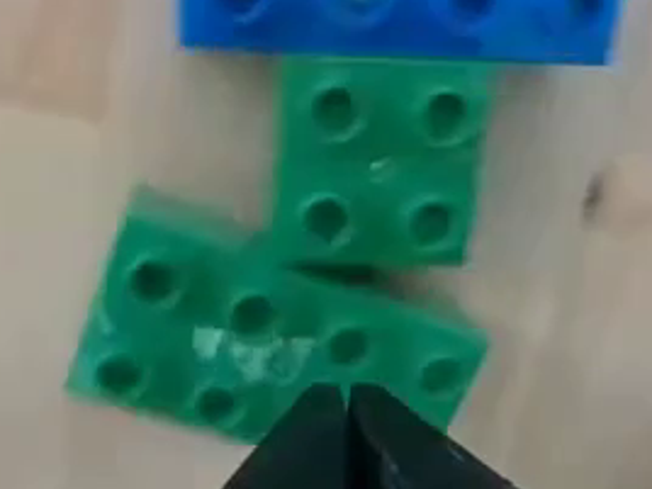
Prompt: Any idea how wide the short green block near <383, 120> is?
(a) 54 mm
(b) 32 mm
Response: b

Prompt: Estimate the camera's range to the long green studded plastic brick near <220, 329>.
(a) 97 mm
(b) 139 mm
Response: b

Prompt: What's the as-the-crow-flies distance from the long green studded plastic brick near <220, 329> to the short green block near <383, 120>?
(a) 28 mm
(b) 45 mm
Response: b

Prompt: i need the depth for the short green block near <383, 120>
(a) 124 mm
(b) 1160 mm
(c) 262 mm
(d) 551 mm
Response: a

